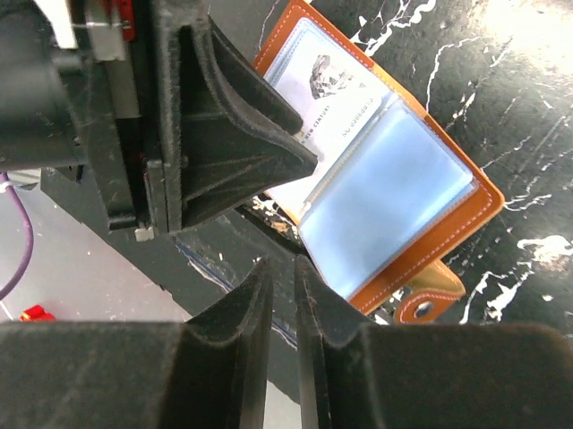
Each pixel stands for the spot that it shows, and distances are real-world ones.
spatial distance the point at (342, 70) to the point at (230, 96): 0.092 m.
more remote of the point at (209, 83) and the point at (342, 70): The point at (342, 70).
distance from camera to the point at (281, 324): 0.274 m.
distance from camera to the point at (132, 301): 0.353 m.
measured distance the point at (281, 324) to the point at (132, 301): 0.170 m.
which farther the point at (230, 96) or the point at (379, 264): The point at (379, 264).
